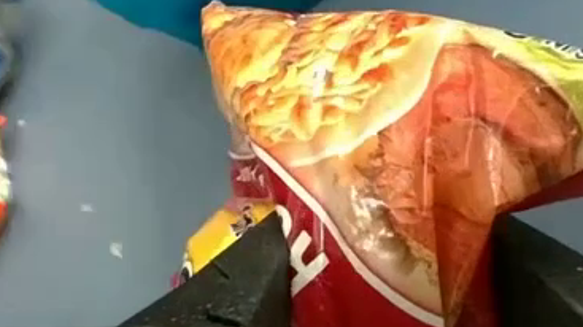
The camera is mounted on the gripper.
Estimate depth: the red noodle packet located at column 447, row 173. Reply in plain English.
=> The red noodle packet located at column 447, row 173 has a depth from the camera of 7.7 cm.
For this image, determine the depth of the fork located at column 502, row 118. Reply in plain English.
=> This image doesn't seem to have a fork in it.
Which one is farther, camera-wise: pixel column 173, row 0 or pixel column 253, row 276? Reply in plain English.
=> Comparing how far pixel column 173, row 0 and pixel column 253, row 276 are from the camera, the farther is pixel column 173, row 0.
